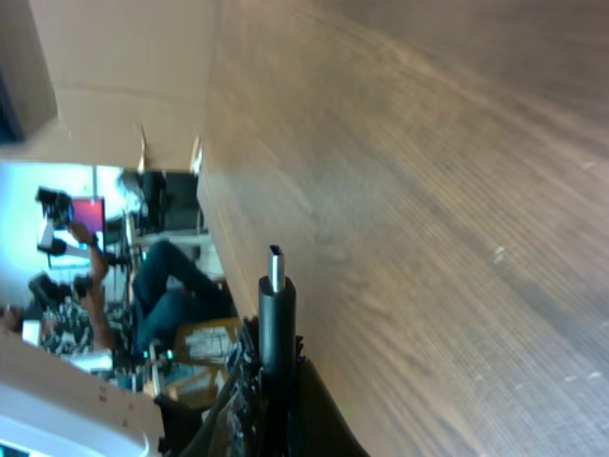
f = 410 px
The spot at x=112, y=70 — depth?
65.1 cm.
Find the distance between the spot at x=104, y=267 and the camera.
194.1 cm.
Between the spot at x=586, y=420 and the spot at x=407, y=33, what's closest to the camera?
The spot at x=586, y=420.
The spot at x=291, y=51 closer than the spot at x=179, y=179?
Yes.
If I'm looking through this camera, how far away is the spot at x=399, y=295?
28.8 cm.
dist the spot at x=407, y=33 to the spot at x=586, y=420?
23.7 cm.
